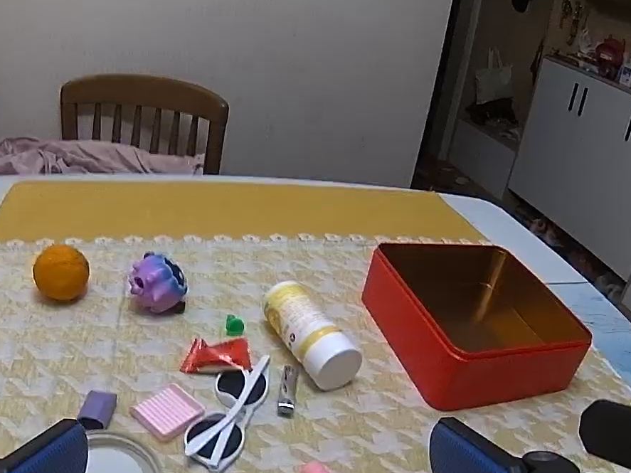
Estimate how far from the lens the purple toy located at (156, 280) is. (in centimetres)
47.9 centimetres

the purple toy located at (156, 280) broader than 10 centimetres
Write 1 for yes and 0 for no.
0

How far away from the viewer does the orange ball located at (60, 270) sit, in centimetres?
47.5 centimetres

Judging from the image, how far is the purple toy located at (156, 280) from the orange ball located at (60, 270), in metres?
0.092 metres

